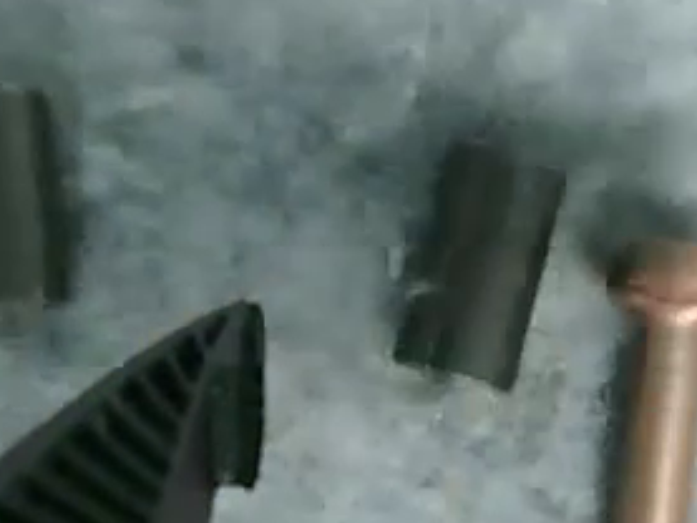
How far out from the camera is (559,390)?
0.540 feet

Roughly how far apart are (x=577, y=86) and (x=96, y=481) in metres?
0.099

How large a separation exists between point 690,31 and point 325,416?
0.258ft

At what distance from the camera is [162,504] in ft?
0.330

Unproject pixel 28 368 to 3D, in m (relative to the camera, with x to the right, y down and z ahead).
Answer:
(-0.047, 0.016, 0.172)

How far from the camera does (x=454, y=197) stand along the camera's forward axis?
16.2 cm

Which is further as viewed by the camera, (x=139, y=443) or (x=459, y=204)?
(x=459, y=204)

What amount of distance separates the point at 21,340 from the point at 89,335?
0.010 metres

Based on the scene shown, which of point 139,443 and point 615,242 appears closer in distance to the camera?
point 139,443

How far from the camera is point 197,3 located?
0.574 feet

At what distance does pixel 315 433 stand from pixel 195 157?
1.77 inches

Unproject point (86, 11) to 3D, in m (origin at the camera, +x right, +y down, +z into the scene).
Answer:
(-0.041, -0.039, 0.176)

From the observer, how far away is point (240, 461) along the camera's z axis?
4.84 inches

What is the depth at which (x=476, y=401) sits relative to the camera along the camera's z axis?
166mm

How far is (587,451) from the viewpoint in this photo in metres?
0.164

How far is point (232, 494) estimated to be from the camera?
0.167m
